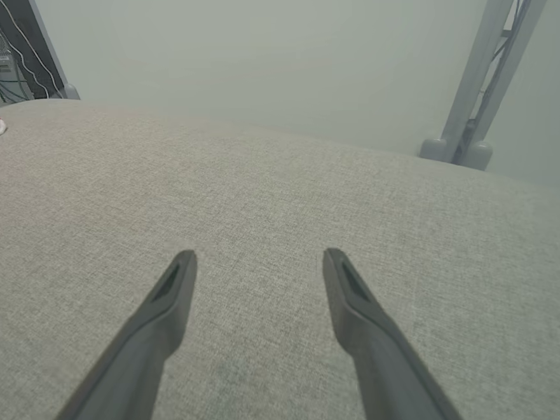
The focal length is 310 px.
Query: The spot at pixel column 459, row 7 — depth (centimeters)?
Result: 47.7 cm
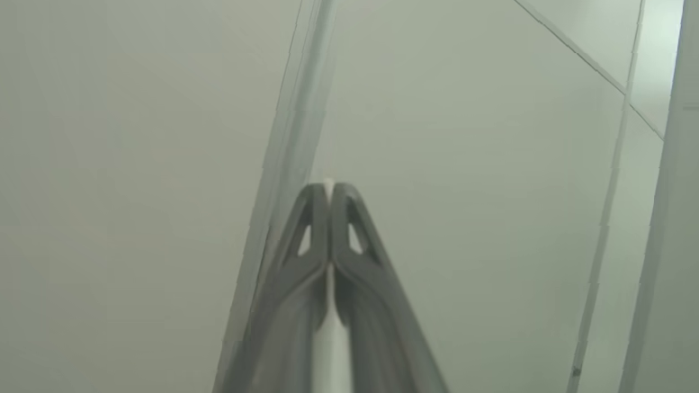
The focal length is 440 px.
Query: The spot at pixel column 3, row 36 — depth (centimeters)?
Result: 32.6 cm
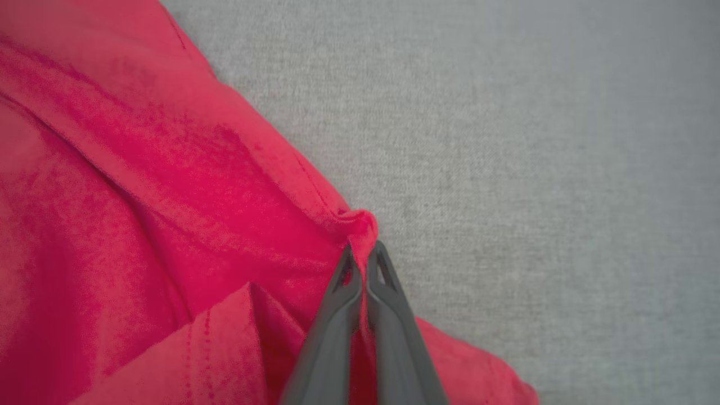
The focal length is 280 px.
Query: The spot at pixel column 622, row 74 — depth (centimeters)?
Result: 12.5 cm
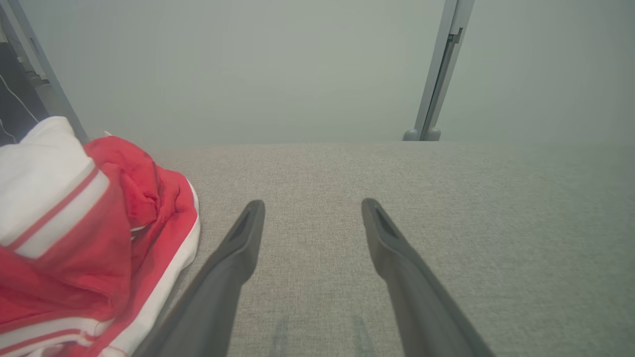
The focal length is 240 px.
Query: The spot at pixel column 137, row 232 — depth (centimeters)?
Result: 18.3 cm
